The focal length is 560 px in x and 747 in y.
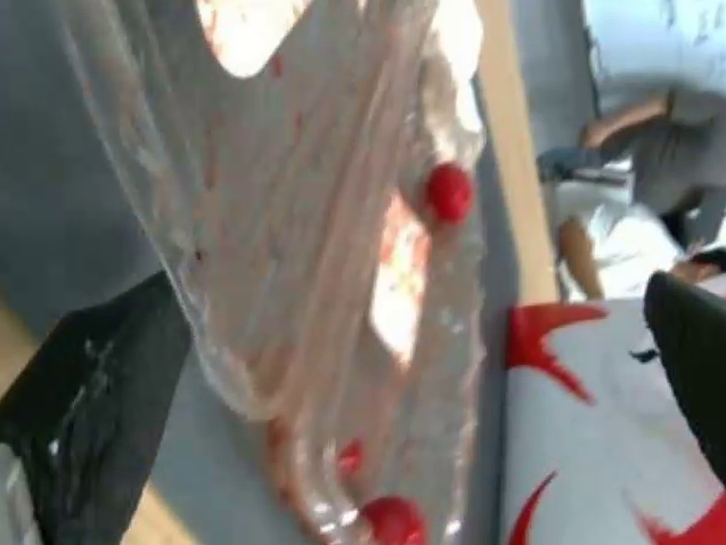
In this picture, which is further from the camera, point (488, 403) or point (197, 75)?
point (488, 403)

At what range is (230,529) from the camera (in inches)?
5.71

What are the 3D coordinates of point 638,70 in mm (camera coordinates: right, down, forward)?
(1381, -759, 2738)

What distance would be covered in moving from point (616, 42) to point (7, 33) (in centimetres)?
302.1

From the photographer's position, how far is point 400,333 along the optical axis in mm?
218

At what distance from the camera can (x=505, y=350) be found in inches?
18.37

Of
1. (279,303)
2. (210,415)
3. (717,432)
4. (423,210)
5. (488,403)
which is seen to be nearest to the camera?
(717,432)

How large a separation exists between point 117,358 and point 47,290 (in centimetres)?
2.8

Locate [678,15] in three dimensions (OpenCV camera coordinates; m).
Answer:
(1.477, -0.901, 2.551)

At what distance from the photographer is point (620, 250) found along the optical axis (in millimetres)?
2069

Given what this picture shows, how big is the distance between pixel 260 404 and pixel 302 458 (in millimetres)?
19

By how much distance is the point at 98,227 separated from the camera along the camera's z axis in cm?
11.7

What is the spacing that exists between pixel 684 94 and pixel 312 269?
2.93 metres

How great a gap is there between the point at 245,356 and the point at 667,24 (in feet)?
9.78

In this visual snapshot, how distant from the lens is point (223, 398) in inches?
5.76

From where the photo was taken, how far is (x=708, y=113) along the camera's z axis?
2.46 meters

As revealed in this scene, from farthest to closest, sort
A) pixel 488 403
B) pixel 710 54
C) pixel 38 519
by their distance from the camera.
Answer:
pixel 710 54 → pixel 488 403 → pixel 38 519

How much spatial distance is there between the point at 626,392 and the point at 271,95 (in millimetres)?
305

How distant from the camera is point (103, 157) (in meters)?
0.12

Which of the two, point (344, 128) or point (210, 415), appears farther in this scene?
point (344, 128)

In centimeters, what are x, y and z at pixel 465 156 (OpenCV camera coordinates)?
(5.8, -4.9, 31.3)

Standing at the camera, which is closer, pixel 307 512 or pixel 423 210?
pixel 307 512

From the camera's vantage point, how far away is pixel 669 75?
2.71 metres
